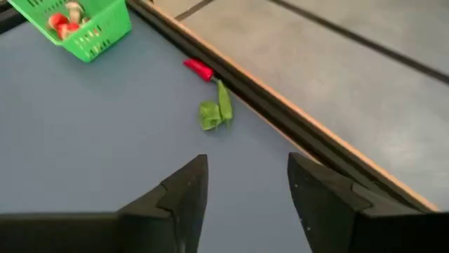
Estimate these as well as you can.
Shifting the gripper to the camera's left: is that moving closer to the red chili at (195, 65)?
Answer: yes
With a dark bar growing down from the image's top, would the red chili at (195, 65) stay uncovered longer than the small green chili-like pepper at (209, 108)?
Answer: no
